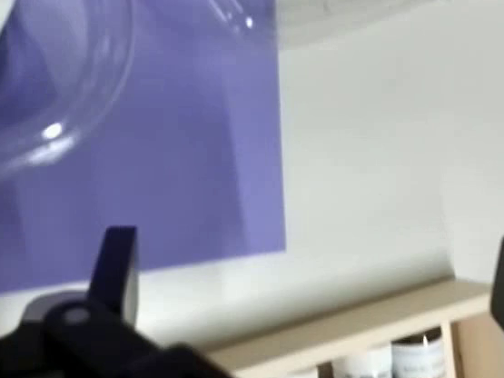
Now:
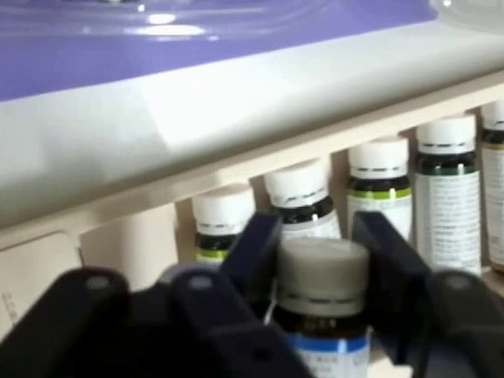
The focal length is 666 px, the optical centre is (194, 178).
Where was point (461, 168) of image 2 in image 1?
out of view
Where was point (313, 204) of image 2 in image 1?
out of view
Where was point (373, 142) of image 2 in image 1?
out of view
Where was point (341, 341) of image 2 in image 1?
moved
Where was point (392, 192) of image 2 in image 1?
out of view
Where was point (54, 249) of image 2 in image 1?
out of view
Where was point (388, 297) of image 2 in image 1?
on the gripper
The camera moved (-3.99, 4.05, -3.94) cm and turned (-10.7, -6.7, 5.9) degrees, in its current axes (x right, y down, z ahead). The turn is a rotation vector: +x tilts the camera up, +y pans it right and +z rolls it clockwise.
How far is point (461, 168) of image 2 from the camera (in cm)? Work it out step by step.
Match in image 1: out of view, so can't triangulate
Estimated depth ≈ 25.9 cm
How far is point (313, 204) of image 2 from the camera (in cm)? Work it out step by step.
Match in image 1: out of view, so can't triangulate
Estimated depth ≈ 24.2 cm
